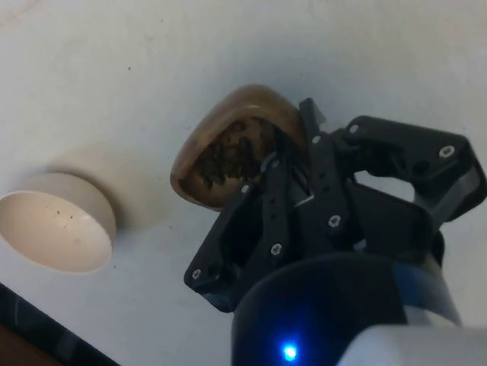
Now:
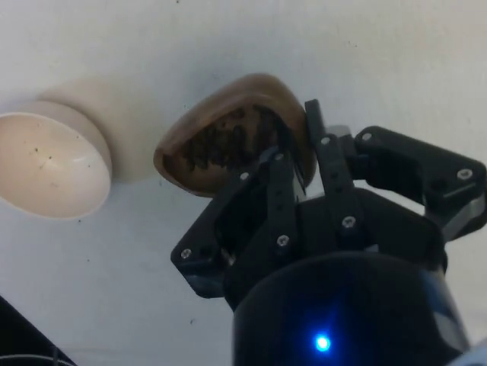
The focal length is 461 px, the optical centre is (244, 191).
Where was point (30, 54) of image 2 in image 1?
[27, 135]
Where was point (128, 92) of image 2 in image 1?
[116, 153]
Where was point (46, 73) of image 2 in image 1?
[45, 148]
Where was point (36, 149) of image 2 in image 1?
[58, 212]
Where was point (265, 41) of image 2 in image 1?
[221, 89]
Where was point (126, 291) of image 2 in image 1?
[174, 323]
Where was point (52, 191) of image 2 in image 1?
[77, 246]
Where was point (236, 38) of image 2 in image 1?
[192, 91]
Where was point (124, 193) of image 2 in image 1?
[142, 239]
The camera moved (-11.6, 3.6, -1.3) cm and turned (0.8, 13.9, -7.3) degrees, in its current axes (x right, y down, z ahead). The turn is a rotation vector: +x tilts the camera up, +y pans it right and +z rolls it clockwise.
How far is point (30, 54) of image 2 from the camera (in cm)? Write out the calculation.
Same point in image 1: (27, 135)
Lens distortion: small
Corrected for the turn = (27, 135) rotated by (-0.8, -13.9, 7.3) degrees = (-119, 94)
Disparity in x = -119 - 30 = -149 px
Pixels from centre = -119 - 244 = -363 px
Depth = (focal length * move right - pixels from centre * move ahead) / disparity = (461 * (-11.6) - (-363) * (-1.3)) / (-149) = (-5347.6 - 471.9) / (-149) = -5819.5 / (-149) = 39.1 cm
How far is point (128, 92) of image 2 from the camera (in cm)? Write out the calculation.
Same point in image 1: (116, 153)
Lens distortion: small
Corrected for the turn = (116, 153) rotated by (-0.8, -13.9, 7.3) degrees = (-9, 131)
Disparity in x = -9 - 128 = -137 px
Pixels from centre = -9 - 244 = -253 px
Depth = (focal length * move right - pixels from centre * move ahead) / disparity = (461 * (-11.6) - (-253) * (-1.3)) / (-137) = (-5347.6 - 328.9) / (-137) = -5676.5 / (-137) = 41.4 cm
